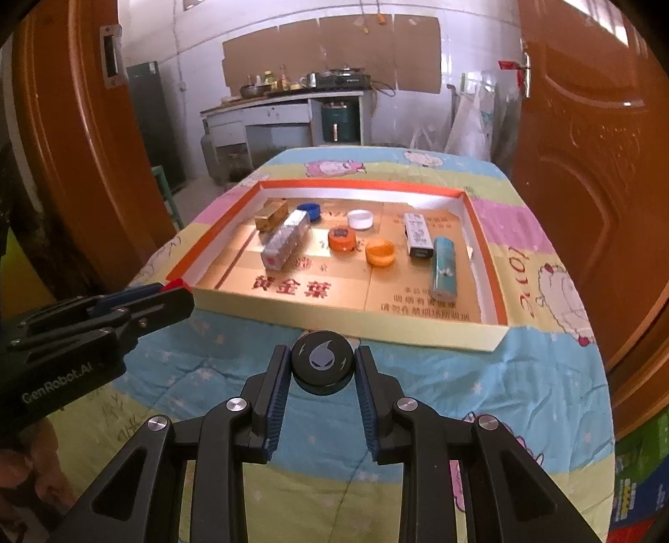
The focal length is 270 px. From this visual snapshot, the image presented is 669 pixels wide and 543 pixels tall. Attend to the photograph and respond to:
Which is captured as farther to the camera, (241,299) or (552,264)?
(552,264)

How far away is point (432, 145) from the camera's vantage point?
119.7 cm

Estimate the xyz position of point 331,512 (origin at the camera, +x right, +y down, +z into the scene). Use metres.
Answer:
(0.000, 0.137, 0.106)

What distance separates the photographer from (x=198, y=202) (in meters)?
2.050

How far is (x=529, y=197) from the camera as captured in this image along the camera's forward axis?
0.733 metres

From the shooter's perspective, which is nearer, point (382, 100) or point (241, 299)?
point (241, 299)

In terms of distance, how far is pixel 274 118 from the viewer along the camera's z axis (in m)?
1.548

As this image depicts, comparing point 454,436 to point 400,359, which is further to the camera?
point 400,359

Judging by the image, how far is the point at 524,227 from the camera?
315mm

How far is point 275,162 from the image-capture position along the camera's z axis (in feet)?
1.851

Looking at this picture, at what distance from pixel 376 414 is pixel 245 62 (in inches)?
101.93

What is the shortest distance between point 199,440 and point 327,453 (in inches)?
4.25

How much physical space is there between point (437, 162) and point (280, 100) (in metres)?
1.379

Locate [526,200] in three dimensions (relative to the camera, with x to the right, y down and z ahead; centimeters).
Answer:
(68.7, -26.1, 75.6)

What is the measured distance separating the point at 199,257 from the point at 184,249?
0.205ft

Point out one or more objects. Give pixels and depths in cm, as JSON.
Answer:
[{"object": "black round cap", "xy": [323, 361], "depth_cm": 11.4}, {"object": "tray", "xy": [356, 325], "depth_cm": 19.1}, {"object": "kitchen counter", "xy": [286, 113], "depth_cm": 150.8}]

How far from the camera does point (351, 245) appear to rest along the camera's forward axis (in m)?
0.278

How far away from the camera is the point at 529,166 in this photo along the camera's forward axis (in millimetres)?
709
